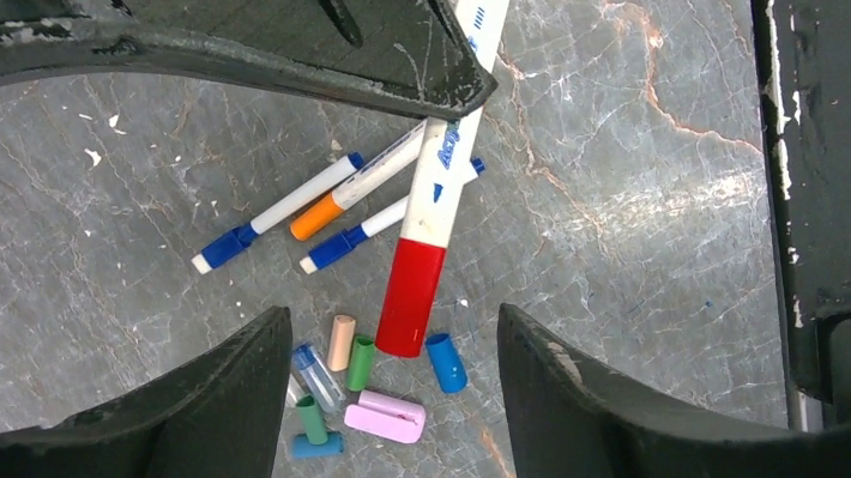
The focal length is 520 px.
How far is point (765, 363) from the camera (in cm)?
27.6
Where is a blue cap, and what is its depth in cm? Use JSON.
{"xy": [446, 363], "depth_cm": 28.4}
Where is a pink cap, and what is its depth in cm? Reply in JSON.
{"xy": [386, 417], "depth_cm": 29.4}
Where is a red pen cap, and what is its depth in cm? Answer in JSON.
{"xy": [418, 259], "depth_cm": 13.2}
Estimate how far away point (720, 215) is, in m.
0.261
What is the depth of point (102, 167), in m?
0.297
